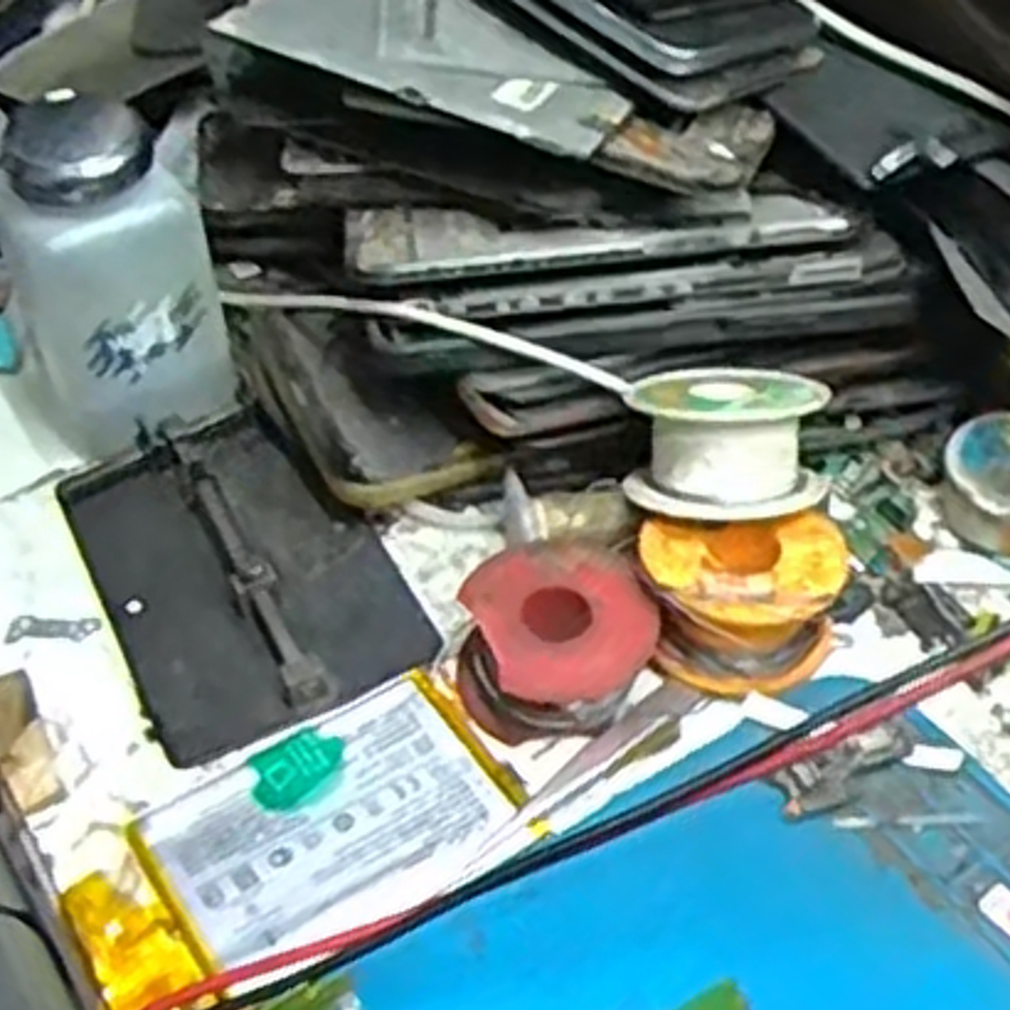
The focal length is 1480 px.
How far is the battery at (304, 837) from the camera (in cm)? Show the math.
Opposite edges: (176, 914), (484, 747)
Actual size: about 8.7 cm
Apparent size = sqrt((484 - 176)^2 + (914 - 747)^2) = 350 px
Distance from the camera = focal length * actual size / apparent size = 1480 * 8.7 / 350 = 36.8 cm
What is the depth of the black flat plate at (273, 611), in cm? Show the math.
Opposite edges: (167, 439), (293, 725)
Actual size: about 9.0 cm
Apparent size = sqrt((293 - 167)^2 + (725 - 439)^2) = 313 px
Distance from the camera = focal length * actual size / apparent size = 1480 * 9.0 / 313 = 42.6 cm
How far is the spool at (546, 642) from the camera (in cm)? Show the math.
Opposite edges: (458, 646), (656, 646)
Actual size: about 5.3 cm
Apparent size = 656 - 458 = 198 px
Distance from the camera = focal length * actual size / apparent size = 1480 * 5.3 / 198 = 39.6 cm
